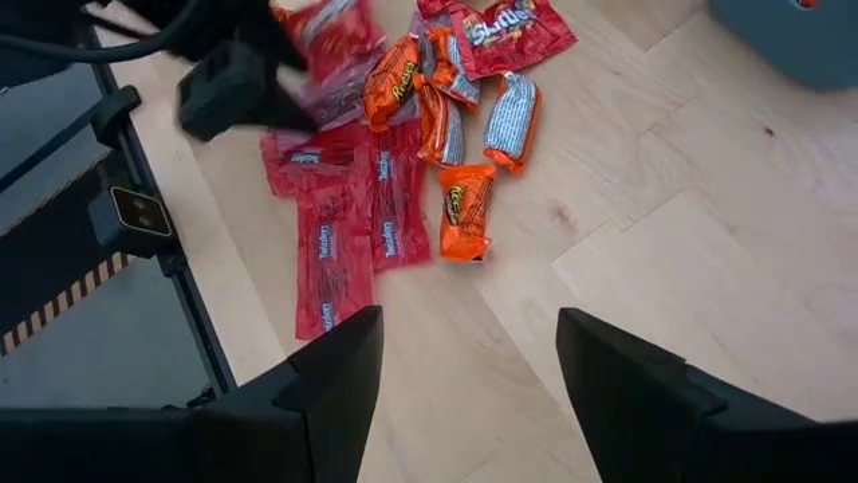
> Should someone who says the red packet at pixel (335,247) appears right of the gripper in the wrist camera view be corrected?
Yes.
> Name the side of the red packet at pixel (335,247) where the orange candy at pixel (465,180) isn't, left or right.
Left.
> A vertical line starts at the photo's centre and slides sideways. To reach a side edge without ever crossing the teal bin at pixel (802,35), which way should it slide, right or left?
Left.
